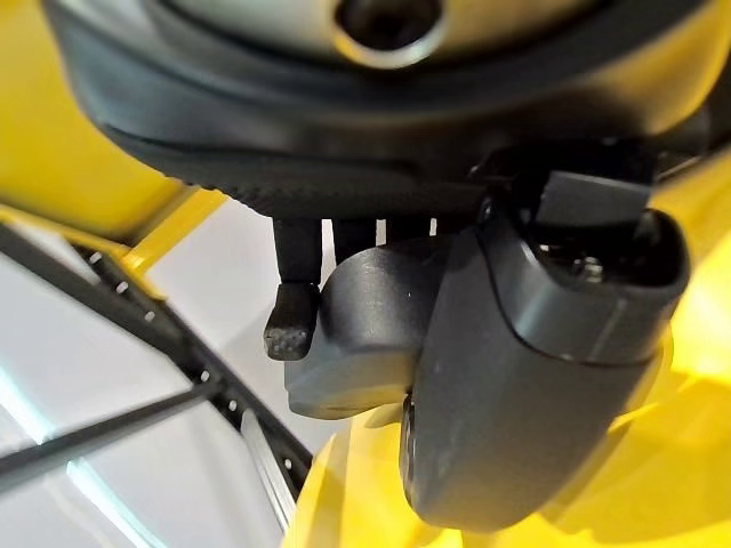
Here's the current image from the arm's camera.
the spot at pixel (383,46) observed depth: 46 mm
range the spot at pixel (479,369) to the spot at pixel (282,309): 72 mm
range to the spot at pixel (282,309): 117 mm
depth at the spot at pixel (366,360): 99 mm
